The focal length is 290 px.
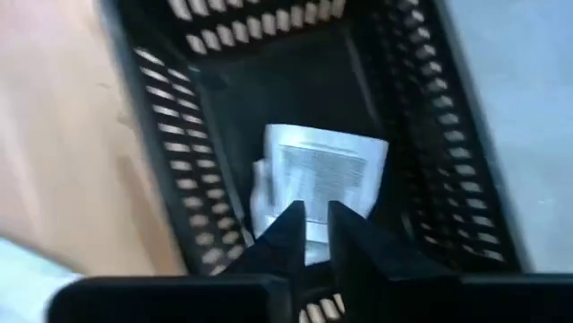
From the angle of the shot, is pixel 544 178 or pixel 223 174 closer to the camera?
pixel 223 174

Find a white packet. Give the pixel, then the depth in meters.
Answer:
(325, 175), 0.142 meters

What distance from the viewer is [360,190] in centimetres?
14.3

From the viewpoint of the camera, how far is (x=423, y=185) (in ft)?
0.462

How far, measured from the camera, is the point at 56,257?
0.448ft

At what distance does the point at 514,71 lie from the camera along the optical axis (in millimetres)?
163

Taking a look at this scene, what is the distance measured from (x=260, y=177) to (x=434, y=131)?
81 mm

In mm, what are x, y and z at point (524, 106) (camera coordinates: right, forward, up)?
(132, 163, 31)

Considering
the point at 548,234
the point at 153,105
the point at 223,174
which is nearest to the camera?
the point at 153,105

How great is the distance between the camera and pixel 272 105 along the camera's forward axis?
5.75 inches

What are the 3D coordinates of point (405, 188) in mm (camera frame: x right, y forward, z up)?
(59, 152, -14)

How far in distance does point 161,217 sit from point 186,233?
54 millimetres

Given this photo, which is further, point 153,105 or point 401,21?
point 401,21

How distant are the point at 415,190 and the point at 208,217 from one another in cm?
10.1

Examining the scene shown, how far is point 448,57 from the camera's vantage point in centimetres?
10.6

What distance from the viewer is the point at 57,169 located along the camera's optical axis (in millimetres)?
137

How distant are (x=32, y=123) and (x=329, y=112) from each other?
0.469 feet

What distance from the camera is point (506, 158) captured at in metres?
0.161
